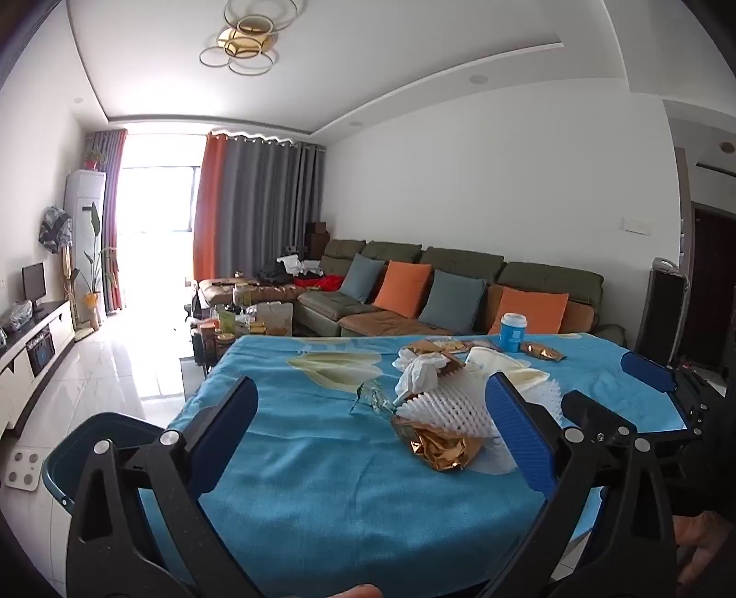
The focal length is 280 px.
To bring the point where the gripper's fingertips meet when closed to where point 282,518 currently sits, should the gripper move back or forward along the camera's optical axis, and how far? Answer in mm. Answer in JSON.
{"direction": "forward", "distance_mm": 24}

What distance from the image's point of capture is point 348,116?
9.110ft

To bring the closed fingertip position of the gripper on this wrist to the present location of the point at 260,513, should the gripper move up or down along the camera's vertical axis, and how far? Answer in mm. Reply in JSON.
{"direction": "down", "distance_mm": 126}

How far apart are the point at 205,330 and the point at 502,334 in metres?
1.099

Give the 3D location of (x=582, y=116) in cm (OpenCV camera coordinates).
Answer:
(148.4, -127.9, 124.6)

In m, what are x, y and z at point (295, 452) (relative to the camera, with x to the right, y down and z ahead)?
(-0.072, 0.147, 0.234)

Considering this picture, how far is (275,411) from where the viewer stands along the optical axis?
29.5 centimetres

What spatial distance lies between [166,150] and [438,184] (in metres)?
3.460

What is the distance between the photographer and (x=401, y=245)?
252.5 cm

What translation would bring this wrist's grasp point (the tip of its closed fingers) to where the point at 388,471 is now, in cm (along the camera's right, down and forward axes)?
(1.6, 12.4, 9.3)

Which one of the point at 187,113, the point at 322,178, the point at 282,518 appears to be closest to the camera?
the point at 282,518

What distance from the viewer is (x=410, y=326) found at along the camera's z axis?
1787 mm

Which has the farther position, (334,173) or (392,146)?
(334,173)

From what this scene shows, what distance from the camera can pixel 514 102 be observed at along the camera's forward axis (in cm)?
165.0

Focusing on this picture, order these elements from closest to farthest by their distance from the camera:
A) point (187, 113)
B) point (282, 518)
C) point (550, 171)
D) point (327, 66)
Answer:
point (282, 518) → point (550, 171) → point (327, 66) → point (187, 113)

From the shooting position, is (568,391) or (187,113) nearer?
(568,391)

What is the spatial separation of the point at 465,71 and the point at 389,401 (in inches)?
93.60

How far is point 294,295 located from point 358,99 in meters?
2.150

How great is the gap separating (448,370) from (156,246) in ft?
13.053

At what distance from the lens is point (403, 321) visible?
1.884 metres

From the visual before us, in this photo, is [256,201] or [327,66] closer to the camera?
[327,66]

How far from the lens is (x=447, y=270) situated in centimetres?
202.8

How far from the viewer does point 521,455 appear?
77 mm

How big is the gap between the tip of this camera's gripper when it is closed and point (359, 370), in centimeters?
30.5

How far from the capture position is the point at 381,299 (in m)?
2.253

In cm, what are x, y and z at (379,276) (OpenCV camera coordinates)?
(7.0, -18.7, 240.7)

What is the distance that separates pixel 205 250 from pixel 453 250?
9.733 ft
